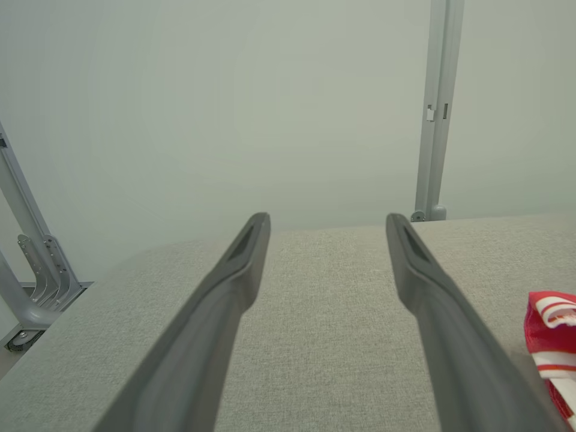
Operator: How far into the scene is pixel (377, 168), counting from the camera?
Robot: About 69.3 cm.
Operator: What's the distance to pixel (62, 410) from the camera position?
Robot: About 24.6 cm.
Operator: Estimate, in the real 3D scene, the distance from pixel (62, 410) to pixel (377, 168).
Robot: About 65.9 cm.
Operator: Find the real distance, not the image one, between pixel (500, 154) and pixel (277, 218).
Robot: About 58.1 cm.
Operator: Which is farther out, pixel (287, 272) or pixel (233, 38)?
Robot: Pixel (233, 38).
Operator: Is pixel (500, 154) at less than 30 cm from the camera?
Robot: No.
